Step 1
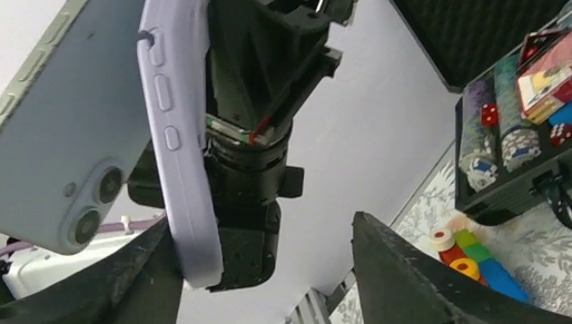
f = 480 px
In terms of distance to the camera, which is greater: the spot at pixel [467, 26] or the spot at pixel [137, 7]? the spot at pixel [467, 26]
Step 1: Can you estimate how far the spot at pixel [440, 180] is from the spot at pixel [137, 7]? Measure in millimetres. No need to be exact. approximately 606 mm
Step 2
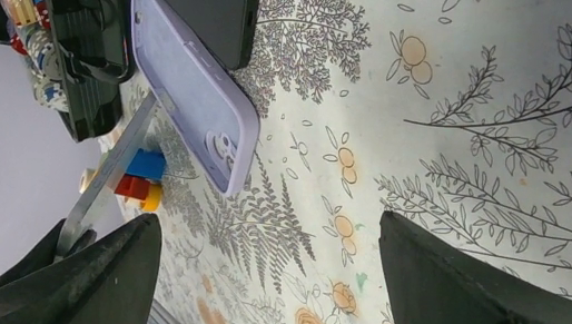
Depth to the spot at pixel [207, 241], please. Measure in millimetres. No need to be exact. approximately 397 mm
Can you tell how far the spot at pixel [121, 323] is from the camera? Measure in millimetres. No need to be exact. approximately 110 mm
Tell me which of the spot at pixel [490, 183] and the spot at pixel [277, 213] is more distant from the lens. the spot at pixel [277, 213]
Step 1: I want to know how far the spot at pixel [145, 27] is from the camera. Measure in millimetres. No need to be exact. approximately 133 mm
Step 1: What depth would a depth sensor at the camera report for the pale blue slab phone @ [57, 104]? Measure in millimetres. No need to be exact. approximately 137 mm
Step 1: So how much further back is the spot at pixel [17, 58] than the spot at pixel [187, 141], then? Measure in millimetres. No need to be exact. approximately 569 mm
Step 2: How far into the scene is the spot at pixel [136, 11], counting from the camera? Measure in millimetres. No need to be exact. approximately 345 mm
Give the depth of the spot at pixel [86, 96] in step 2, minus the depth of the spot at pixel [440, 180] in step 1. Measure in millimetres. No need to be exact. -247 mm
